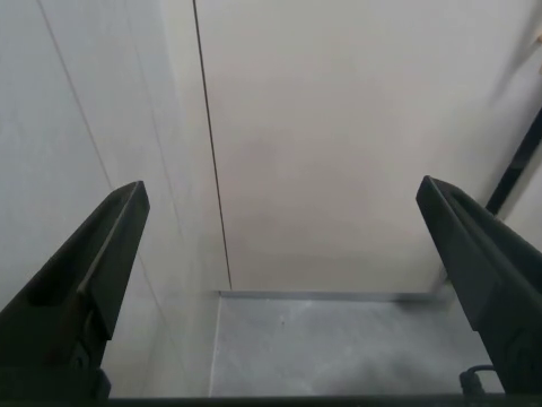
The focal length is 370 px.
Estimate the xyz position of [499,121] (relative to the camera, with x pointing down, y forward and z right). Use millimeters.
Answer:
(-101, 463, 282)

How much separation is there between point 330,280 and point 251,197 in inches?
10.22

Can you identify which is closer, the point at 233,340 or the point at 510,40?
the point at 510,40

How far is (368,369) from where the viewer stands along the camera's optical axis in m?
0.71

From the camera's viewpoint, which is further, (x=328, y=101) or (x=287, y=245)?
(x=287, y=245)

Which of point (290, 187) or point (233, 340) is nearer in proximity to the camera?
point (290, 187)

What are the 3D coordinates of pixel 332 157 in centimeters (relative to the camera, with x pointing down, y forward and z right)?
(-6.2, 50.0, 8.2)

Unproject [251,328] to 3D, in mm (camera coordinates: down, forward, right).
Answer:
(256, 752, -41)

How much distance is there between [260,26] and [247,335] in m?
0.58

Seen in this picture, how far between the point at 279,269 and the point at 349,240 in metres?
0.14

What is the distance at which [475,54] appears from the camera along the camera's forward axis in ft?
1.33

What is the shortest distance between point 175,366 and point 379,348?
448mm

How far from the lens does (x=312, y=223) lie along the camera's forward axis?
59.0cm

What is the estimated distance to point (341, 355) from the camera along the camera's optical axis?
2.375 feet

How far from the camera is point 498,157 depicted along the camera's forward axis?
0.50 meters

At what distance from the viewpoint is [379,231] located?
0.60 metres

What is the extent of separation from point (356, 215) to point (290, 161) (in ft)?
0.49

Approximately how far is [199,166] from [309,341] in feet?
1.44

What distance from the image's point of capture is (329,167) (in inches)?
20.09

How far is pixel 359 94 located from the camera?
43.7cm

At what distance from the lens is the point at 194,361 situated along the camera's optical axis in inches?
21.82
